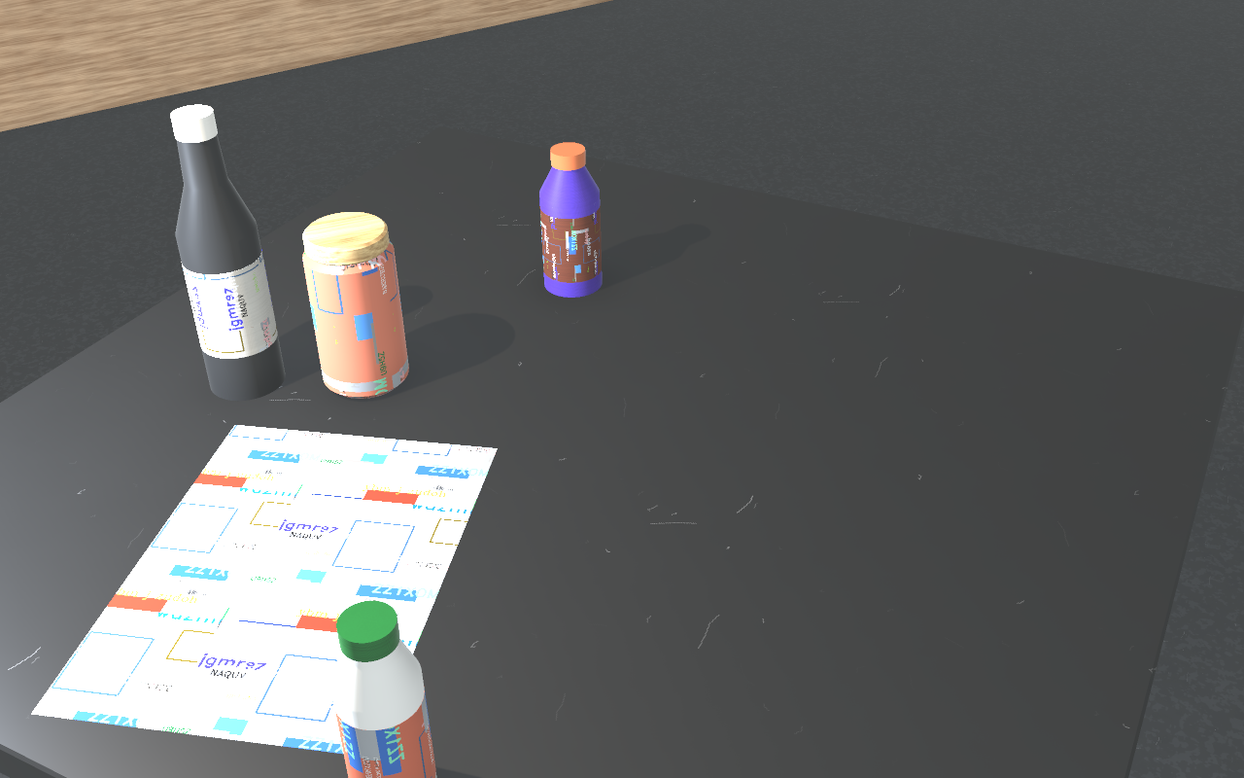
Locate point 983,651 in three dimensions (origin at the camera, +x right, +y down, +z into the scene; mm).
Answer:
(223, 161, 807)

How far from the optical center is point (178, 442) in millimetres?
1001

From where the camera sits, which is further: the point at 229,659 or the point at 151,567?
the point at 151,567

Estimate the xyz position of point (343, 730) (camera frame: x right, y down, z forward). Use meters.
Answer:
(-0.143, 0.175, 0.672)

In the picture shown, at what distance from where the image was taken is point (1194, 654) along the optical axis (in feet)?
6.028

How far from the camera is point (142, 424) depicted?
40.21 inches

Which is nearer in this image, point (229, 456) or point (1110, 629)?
point (1110, 629)

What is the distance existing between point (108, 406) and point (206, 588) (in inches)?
9.98

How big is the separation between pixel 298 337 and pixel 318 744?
1.501ft

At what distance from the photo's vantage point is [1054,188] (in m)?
3.079

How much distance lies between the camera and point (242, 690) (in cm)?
78.9

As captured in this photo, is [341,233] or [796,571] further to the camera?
[341,233]

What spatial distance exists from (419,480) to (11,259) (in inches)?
89.51

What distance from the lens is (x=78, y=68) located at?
137.24 inches

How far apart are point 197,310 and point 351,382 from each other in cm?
12.8

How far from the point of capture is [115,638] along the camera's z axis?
2.715 feet

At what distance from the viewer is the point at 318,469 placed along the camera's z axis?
3.182 ft

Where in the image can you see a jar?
[355,304]
